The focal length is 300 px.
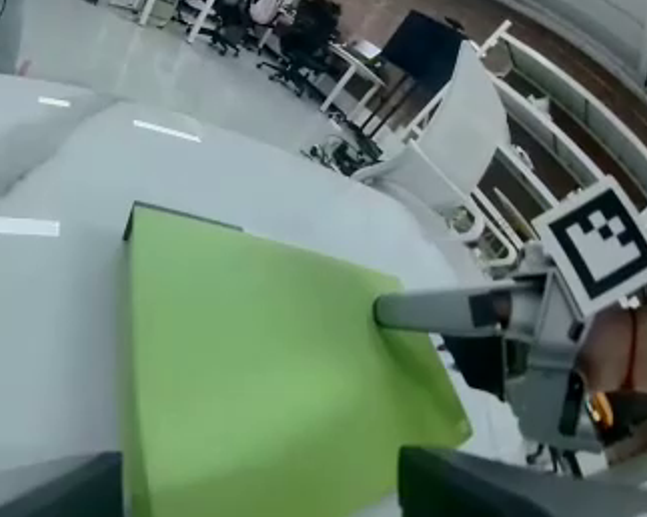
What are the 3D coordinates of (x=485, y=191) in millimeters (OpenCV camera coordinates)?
(1609, -684, 2943)

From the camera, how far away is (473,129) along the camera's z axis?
889 mm

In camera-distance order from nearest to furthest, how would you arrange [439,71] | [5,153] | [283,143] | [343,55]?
[5,153] < [283,143] < [439,71] < [343,55]

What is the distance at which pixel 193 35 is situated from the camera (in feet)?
7.91

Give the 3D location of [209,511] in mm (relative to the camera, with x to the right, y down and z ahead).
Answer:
(-35, 84, 74)

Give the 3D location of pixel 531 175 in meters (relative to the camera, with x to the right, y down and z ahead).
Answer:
(1.684, -0.698, 2.293)

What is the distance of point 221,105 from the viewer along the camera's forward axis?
1.72 m

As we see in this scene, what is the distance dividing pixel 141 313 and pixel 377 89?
14.327ft

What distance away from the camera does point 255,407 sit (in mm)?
114

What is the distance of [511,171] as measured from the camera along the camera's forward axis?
9.214 ft

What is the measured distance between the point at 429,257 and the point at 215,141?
42.5cm

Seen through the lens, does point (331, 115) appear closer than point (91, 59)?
No

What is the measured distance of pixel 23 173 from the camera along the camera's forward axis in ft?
0.43

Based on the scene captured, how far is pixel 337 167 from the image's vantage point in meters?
2.06

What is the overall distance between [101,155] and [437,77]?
3.72 metres

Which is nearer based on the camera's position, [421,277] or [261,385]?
[261,385]

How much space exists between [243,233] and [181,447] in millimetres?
123

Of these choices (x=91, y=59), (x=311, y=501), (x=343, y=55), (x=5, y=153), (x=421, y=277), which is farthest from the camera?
(x=343, y=55)

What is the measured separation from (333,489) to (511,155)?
2905 millimetres

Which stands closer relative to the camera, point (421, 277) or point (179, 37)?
point (421, 277)

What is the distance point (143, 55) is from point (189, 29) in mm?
1763

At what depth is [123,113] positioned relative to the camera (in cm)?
23.7

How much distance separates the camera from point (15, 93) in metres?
0.16
